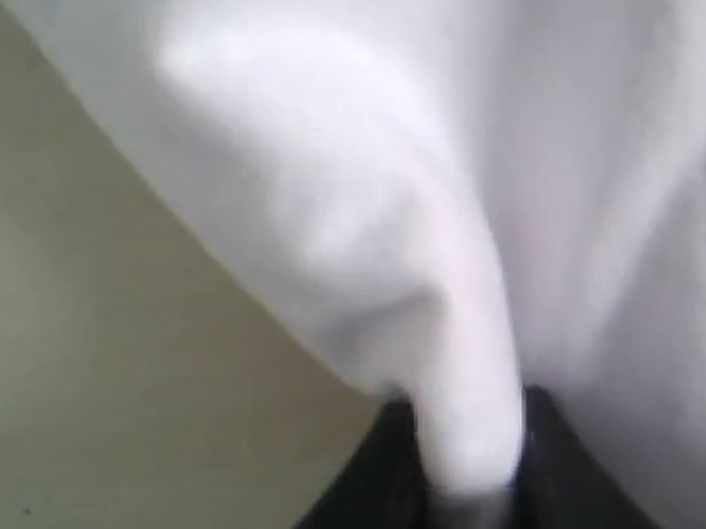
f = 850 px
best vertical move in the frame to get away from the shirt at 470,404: down
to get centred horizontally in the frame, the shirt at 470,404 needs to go left.
